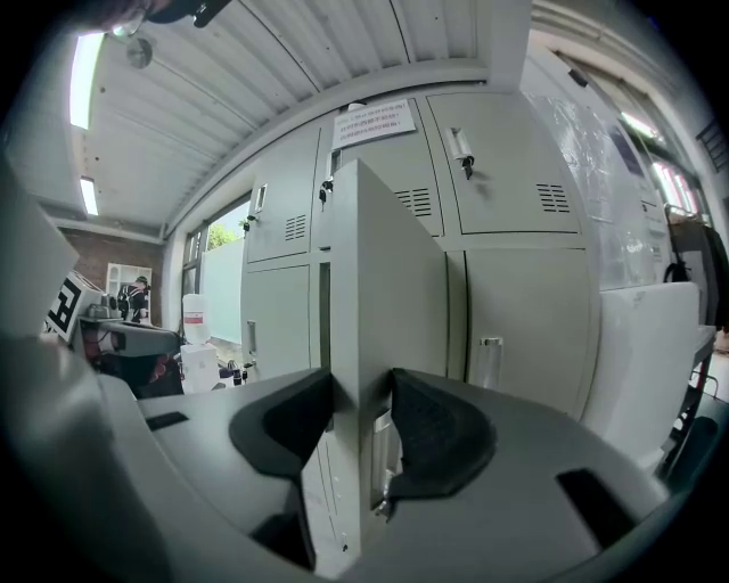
Which of the point at <224, 189> or the point at <312, 304> is the shorter distance from the camera? Format: JSON
=> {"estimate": "point at <312, 304>"}
Is the point at <329, 133> nearer to the camera than the point at <492, 243>, or the other way round? Format: JSON
=> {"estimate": "point at <492, 243>"}
From the camera's viewpoint, is the point at <237, 370> closer in than the point at <459, 353>? Format: JSON
=> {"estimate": false}
What is the Euclidean distance between the point at <312, 304> and the point at <237, 370> in centimetres? Format: JSON
=> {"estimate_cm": 176.9}
How far into the scene is the point at <353, 255>, counting from the camera in centimetres? Format: JSON
=> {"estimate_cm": 8.7}
From the point at <224, 189>, how far is the point at <353, 255> in centimetres? Format: JSON
=> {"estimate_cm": 250.6}
